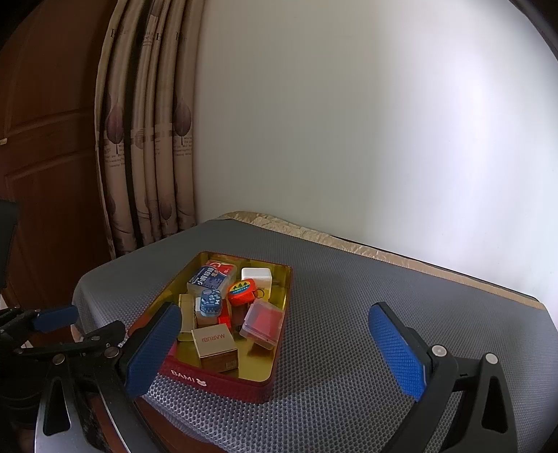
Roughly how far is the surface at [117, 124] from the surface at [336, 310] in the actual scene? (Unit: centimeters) Around 90.3 cm.
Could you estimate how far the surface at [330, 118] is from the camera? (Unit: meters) Around 0.598 m.
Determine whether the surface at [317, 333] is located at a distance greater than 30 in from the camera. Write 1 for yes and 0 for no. 0
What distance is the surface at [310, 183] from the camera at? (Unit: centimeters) Around 69.6 cm.
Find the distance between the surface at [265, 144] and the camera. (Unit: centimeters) Around 73.5 cm.
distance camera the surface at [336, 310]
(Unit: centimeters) Around 37.7 cm.
